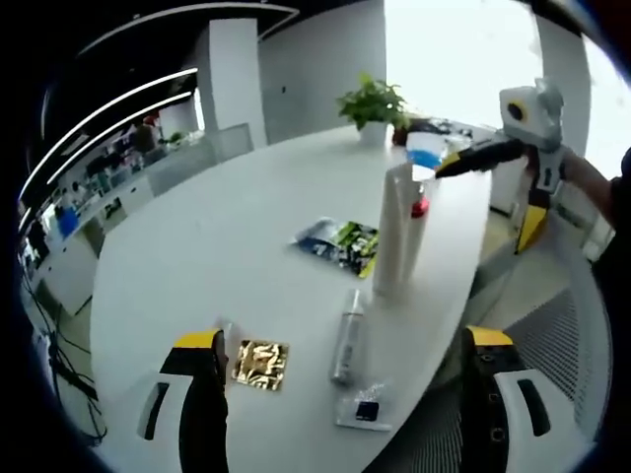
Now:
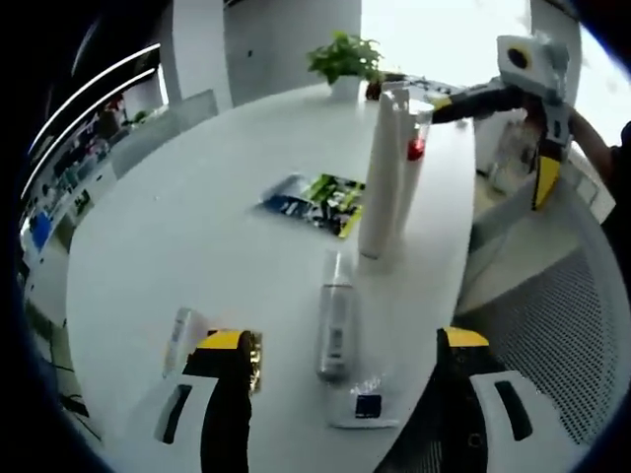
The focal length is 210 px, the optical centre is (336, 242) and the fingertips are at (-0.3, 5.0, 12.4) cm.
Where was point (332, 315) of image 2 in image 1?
[347, 336]
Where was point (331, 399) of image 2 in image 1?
[339, 402]
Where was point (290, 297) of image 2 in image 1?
[315, 320]
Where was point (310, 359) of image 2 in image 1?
[326, 368]
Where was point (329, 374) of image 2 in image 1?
[341, 379]
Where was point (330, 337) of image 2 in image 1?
[344, 352]
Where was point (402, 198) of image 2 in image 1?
[408, 250]
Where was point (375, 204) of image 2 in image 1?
[384, 255]
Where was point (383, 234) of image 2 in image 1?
[391, 277]
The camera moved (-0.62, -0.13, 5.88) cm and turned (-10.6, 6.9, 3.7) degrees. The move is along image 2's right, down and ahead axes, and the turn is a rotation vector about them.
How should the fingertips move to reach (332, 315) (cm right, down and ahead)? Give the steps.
Match in image 1: (347, 336)
Lens distortion: too large to triangulate
Depth: about 17.0 cm
Right of the camera: about -0.3 cm
Down from the camera: about 6.2 cm
From the fingertips = (right, down, depth) - fingertips = (-0.3, 6.2, 17.0) - (-0.3, 5.0, 12.4) = (0.0, 1.2, 4.6) cm
Between the fingers? no
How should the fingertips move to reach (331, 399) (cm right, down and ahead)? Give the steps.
Match in image 1: (339, 402)
Lens distortion: too large to triangulate
Depth: about 14.5 cm
Right of the camera: about -0.4 cm
Down from the camera: about 13.6 cm
From the fingertips = (right, down, depth) - fingertips = (-0.4, 13.6, 14.5) - (-0.3, 5.0, 12.4) = (-0.1, 8.6, 2.1) cm
Between the fingers? no
